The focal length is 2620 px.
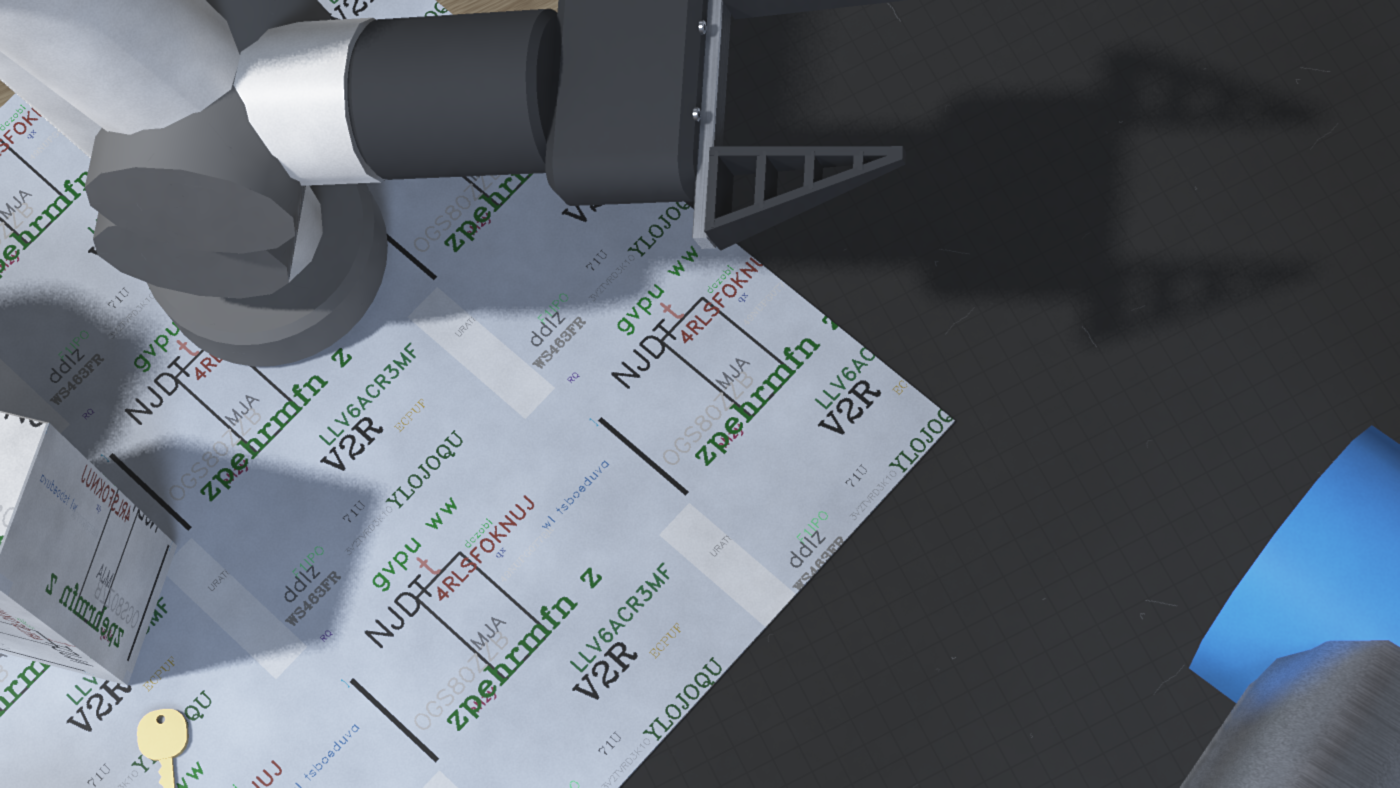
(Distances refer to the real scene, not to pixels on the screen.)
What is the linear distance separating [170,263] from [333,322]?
0.303 ft

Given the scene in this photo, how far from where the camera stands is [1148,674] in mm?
1083

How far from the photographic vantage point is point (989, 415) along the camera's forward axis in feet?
3.704

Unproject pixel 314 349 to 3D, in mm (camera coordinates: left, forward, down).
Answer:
(171, 1163, -20)

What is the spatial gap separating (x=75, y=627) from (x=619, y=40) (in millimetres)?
333

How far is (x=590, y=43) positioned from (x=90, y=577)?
308 millimetres

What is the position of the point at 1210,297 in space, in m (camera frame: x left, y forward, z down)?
(-0.222, 1.136, -0.042)

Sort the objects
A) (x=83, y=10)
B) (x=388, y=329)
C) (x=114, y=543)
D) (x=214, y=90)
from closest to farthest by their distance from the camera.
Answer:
(x=83, y=10), (x=214, y=90), (x=114, y=543), (x=388, y=329)

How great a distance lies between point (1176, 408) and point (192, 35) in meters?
0.444

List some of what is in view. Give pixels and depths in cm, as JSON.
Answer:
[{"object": "key", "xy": [163, 741], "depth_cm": 111.5}]

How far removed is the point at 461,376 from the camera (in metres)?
1.161

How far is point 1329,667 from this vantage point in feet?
2.275

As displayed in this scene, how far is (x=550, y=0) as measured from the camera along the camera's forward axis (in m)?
2.268

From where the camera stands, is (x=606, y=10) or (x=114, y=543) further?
(x=114, y=543)

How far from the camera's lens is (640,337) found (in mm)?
1157

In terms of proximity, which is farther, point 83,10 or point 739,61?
point 739,61

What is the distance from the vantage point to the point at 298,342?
1.150 m

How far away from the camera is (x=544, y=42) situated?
96.0 centimetres
